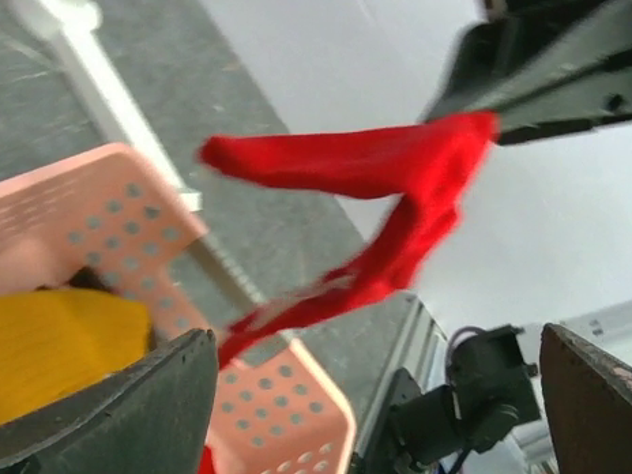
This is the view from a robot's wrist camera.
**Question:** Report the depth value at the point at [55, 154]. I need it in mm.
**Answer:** 408

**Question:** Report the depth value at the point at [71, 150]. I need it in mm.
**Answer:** 424

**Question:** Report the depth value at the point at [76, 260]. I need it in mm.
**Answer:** 349

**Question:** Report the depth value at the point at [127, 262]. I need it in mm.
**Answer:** 344

